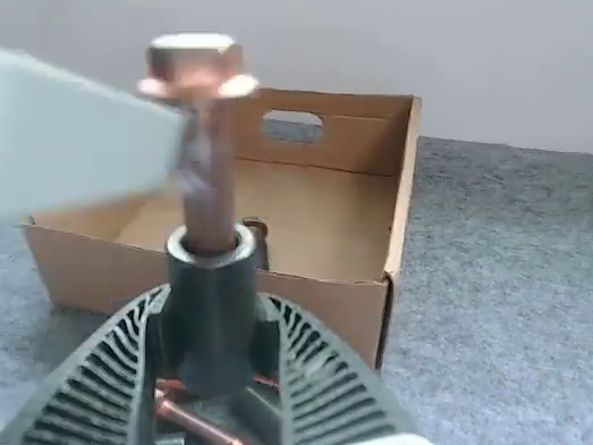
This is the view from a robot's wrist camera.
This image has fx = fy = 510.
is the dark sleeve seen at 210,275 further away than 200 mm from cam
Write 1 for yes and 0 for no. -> 0
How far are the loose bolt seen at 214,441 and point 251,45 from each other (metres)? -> Approximately 0.317 m.
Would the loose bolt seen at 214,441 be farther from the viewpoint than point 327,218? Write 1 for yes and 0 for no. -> 0
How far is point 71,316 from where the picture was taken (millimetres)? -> Around 298 mm.
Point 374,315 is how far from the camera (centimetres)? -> The depth is 22.4 cm.
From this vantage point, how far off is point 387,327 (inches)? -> Maybe 9.1 in.
